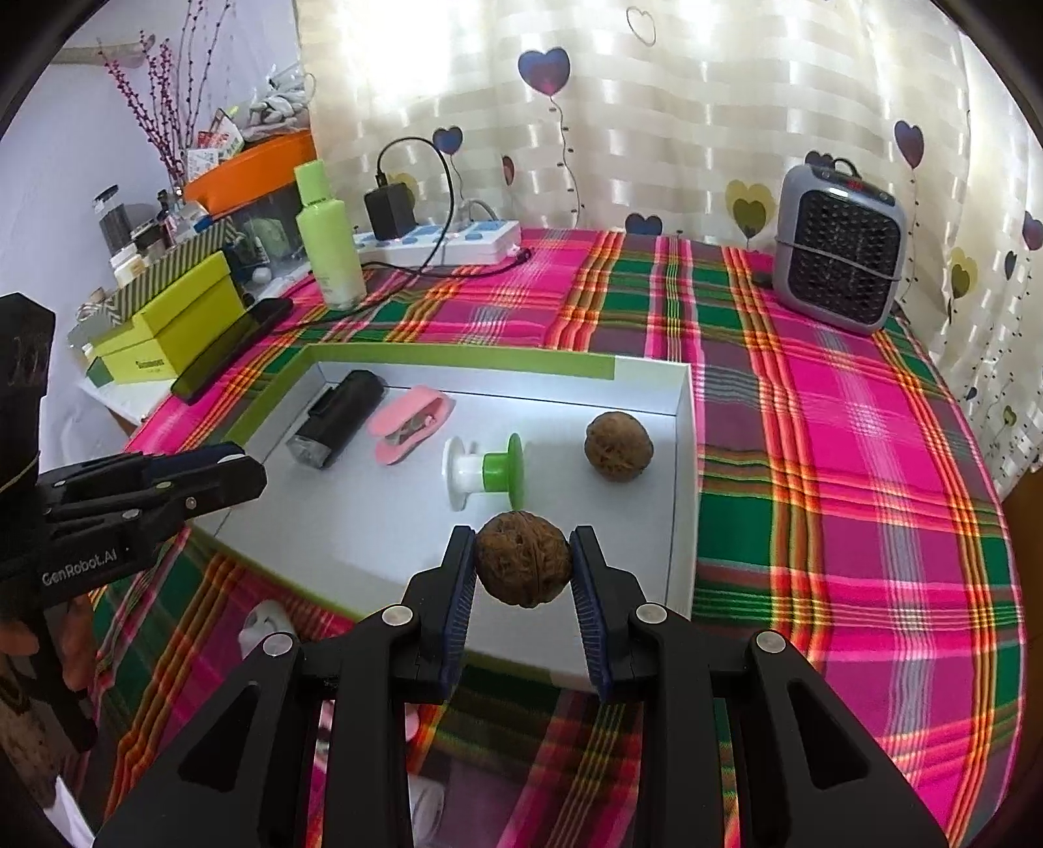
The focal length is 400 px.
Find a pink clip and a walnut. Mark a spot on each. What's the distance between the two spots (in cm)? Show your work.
Pink clip: at (408, 424), depth ≈ 20.5 cm
Walnut: at (618, 447), depth ≈ 16.7 cm
Gap in the image plane ≈ 10.1 cm
Depth gap = 20.5 − 16.7 = 3.8 cm
Total distance = √(gap in the image plane² + depth gap²) = √(10.1² + 3.8²) = 10.8 cm
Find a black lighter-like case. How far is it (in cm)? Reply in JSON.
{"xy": [336, 424], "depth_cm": 21.1}
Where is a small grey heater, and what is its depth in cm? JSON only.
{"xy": [841, 255], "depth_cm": 21.3}
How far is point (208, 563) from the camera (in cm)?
17.1
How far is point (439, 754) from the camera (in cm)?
10.9
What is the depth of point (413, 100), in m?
0.395
